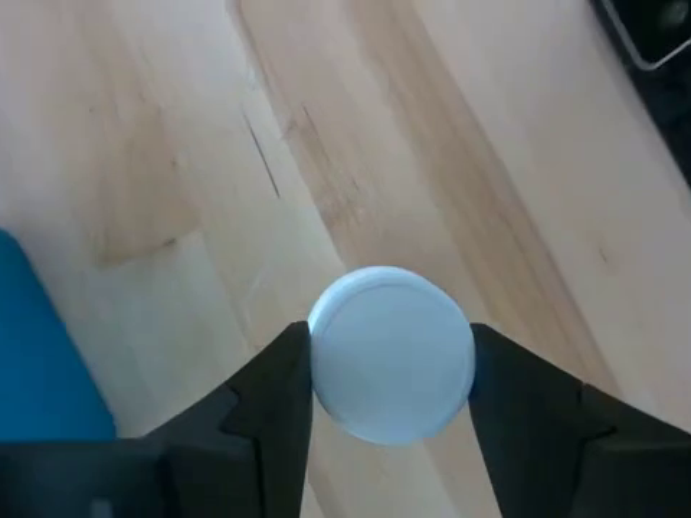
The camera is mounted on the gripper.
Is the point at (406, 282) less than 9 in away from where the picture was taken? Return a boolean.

True

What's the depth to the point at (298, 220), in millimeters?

197 mm

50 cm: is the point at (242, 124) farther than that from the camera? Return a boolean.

False

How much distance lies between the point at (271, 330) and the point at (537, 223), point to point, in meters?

0.12 m

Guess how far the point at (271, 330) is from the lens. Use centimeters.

19 cm

